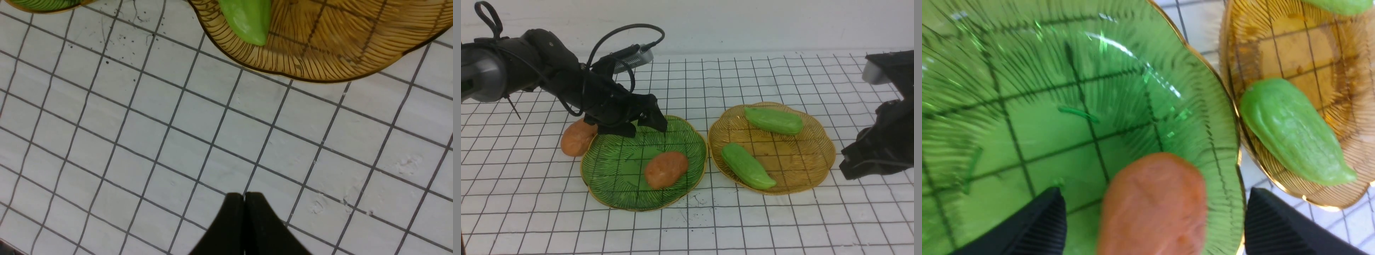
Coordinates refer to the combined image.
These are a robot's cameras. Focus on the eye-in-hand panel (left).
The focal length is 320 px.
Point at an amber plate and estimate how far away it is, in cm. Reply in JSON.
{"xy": [336, 46], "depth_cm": 28.9}
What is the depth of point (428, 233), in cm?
28.0
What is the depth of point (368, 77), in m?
0.29
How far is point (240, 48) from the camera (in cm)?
28.3
